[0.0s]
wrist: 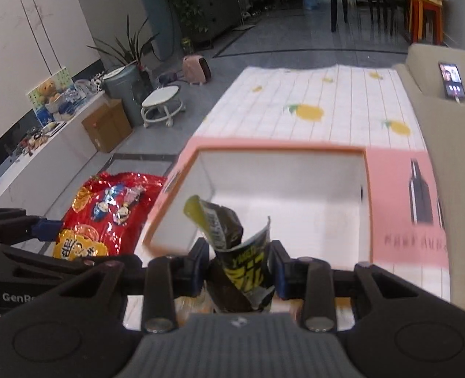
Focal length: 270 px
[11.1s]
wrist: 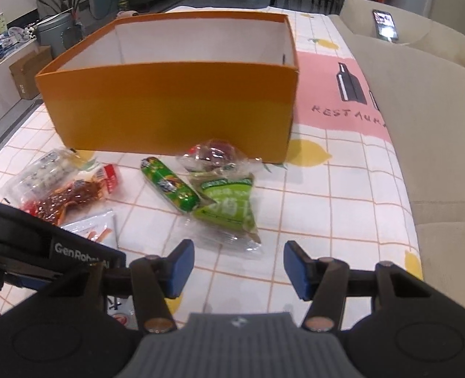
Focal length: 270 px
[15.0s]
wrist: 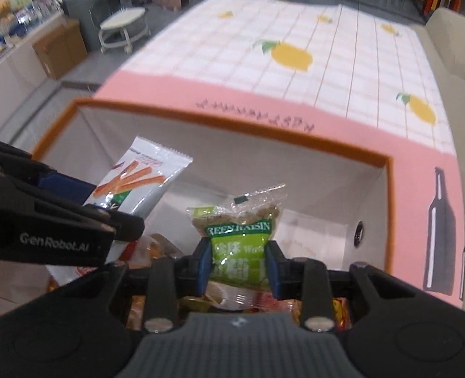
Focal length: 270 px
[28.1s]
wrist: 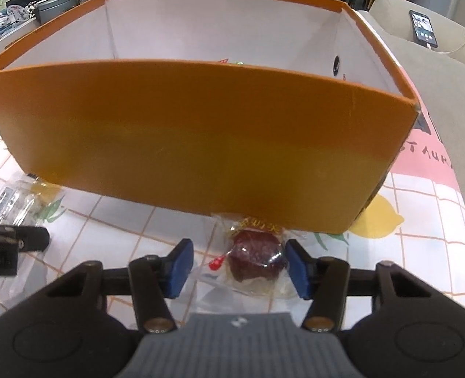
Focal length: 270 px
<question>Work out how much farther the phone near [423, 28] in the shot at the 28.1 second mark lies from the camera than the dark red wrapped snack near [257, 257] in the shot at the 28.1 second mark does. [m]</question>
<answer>The phone near [423, 28] in the shot at the 28.1 second mark is 0.429 m farther back.</answer>
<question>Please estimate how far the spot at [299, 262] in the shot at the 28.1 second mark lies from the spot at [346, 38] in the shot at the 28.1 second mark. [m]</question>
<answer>I'd say 0.224 m.</answer>
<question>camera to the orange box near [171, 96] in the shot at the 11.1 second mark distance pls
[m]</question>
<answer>The depth is 0.245 m.</answer>
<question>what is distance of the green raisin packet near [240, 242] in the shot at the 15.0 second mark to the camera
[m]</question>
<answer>0.140 m from the camera.</answer>
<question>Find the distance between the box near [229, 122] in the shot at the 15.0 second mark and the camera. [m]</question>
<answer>That's 0.197 m.</answer>
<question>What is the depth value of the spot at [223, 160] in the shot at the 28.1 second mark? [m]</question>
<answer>Depth: 0.145 m.</answer>
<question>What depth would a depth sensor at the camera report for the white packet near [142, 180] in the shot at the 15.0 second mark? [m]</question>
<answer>About 0.184 m.</answer>
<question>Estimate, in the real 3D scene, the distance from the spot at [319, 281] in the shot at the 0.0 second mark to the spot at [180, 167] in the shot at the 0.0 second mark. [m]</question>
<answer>Around 0.593 m, point to point.</answer>
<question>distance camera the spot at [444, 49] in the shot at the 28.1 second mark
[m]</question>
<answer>Depth: 0.545 m.</answer>
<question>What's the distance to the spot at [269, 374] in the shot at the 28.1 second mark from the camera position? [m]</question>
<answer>The spot at [269, 374] in the shot at the 28.1 second mark sits about 0.042 m away.</answer>
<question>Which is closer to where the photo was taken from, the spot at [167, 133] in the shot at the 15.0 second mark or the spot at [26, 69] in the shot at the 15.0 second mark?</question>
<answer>It looks like the spot at [167, 133] in the shot at the 15.0 second mark is nearer.</answer>
